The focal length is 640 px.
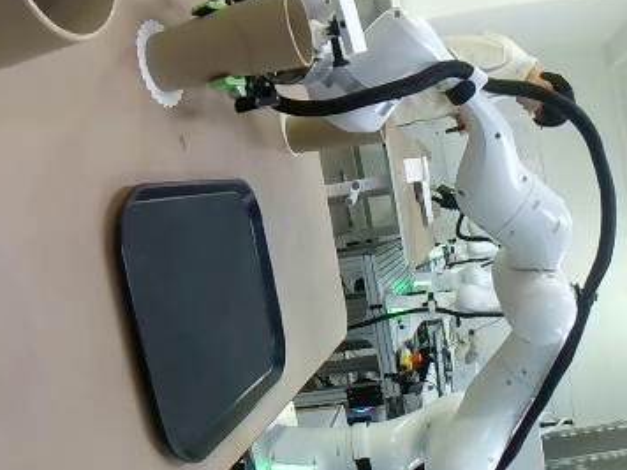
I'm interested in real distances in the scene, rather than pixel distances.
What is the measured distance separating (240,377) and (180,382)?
0.470ft

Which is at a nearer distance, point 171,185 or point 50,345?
point 50,345

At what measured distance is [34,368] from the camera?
40.7 cm

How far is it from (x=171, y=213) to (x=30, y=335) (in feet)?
0.807

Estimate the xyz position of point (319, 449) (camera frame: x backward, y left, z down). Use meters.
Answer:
(-1.074, -0.007, 0.374)

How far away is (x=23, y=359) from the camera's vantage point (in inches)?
15.72

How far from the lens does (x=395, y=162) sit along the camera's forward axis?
2.420 m

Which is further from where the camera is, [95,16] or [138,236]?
[138,236]

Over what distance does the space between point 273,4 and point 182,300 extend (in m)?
0.304

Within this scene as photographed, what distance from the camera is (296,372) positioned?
3.003ft

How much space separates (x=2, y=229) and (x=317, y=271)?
740mm

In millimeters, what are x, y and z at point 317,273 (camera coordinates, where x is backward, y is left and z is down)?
(-1104, -7, 66)

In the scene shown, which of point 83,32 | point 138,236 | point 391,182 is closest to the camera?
point 83,32

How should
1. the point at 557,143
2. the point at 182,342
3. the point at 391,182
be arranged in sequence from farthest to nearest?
the point at 557,143 → the point at 391,182 → the point at 182,342

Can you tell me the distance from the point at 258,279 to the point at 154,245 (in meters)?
0.252

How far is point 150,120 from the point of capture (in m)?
0.622

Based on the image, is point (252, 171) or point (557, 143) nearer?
point (252, 171)

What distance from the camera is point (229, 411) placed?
26.75 inches

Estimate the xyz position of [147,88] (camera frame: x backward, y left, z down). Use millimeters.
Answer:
(-626, 169, -150)

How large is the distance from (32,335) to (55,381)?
0.038 metres

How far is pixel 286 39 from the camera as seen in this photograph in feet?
1.962

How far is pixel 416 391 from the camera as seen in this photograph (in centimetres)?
267.1

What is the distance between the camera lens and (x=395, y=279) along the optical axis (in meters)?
2.830
